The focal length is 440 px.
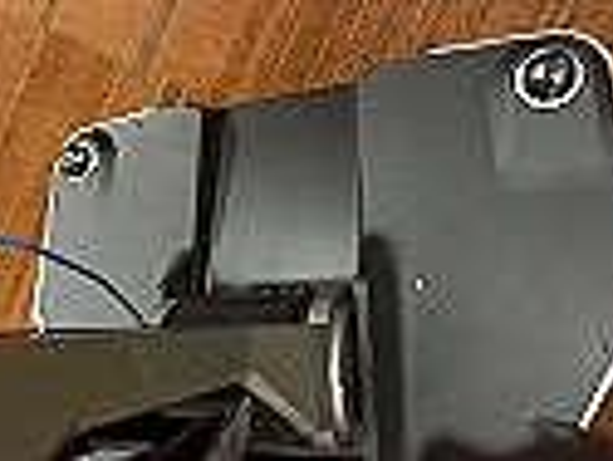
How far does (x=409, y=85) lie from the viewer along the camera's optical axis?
43.3cm

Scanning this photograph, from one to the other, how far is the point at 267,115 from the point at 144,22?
1.824ft

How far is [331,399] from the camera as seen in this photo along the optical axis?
1.044 feet

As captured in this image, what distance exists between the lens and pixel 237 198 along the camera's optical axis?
1.713ft

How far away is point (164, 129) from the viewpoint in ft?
1.783

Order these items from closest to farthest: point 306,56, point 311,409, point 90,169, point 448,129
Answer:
point 311,409
point 448,129
point 90,169
point 306,56

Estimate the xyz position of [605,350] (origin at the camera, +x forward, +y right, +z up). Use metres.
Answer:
(0.339, 0.233, -0.094)

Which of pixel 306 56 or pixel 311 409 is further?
pixel 306 56

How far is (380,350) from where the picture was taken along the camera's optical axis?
0.389m

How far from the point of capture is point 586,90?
377 mm

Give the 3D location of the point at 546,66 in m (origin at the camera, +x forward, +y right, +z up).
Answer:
(0.380, 0.209, 0.143)

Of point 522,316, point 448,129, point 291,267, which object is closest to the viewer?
point 522,316

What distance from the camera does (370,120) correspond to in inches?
17.36

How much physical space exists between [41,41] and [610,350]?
119.8cm

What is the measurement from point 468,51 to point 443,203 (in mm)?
151

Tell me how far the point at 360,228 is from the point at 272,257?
10.6cm

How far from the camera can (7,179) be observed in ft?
3.326

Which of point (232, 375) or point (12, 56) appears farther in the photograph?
point (12, 56)

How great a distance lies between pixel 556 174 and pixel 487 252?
8.9 cm

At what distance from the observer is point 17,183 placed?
39.42 inches

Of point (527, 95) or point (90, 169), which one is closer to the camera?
point (527, 95)

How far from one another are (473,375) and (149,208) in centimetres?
38.7

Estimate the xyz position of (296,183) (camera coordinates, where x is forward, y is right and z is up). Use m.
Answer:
(0.496, -0.011, 0.052)
